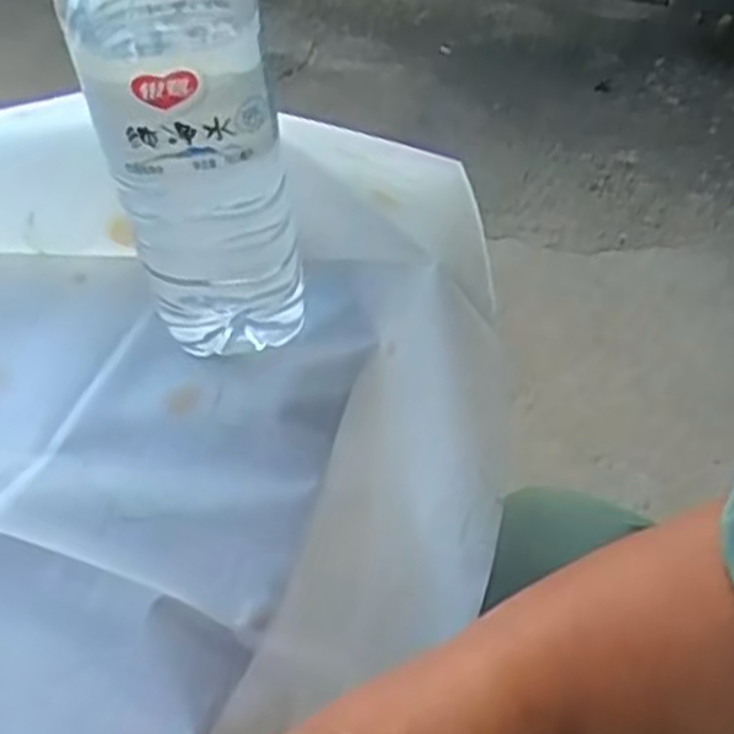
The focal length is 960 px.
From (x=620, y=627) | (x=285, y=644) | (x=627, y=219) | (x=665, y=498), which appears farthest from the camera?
(x=627, y=219)

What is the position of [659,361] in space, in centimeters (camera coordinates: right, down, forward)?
(32.3, -0.6, 105.1)

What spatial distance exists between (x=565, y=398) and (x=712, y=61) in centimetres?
75.5

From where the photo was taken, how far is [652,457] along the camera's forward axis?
0.970 meters

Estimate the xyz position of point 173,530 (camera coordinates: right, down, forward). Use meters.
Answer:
(-0.069, 0.058, 0.354)

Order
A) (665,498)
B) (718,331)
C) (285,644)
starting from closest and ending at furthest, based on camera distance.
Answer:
1. (285,644)
2. (665,498)
3. (718,331)

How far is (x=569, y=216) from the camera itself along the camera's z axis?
1.256 meters

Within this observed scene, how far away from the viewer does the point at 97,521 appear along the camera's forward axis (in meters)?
0.358

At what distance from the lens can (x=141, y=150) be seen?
0.317 meters

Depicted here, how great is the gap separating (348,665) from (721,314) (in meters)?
0.905

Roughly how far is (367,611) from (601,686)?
9.0 cm

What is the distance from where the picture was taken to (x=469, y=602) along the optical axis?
0.348 m

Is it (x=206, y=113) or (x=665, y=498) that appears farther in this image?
(x=665, y=498)

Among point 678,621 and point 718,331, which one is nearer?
point 678,621

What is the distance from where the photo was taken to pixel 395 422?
380mm

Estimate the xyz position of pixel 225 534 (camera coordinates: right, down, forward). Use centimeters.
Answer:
(-5.0, 6.0, 35.4)

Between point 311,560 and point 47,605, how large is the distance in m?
0.090

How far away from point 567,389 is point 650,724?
2.427 ft

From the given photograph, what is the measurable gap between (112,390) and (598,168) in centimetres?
106.1

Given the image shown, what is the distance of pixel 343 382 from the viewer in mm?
392

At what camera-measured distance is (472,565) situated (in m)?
0.352

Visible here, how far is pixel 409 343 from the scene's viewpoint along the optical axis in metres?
0.388

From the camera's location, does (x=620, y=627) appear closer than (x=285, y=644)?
Yes
